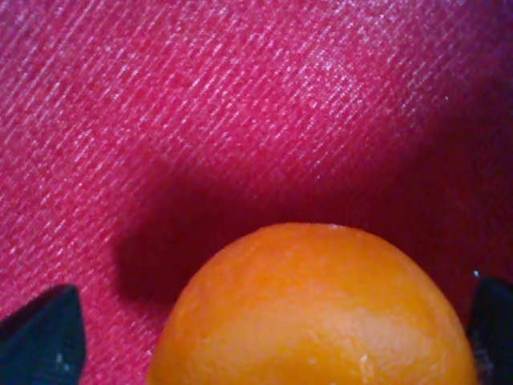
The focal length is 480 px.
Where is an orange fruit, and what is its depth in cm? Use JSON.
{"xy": [313, 313], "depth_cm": 9.1}
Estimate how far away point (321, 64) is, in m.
0.124
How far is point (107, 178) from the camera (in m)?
0.134
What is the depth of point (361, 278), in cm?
9.6
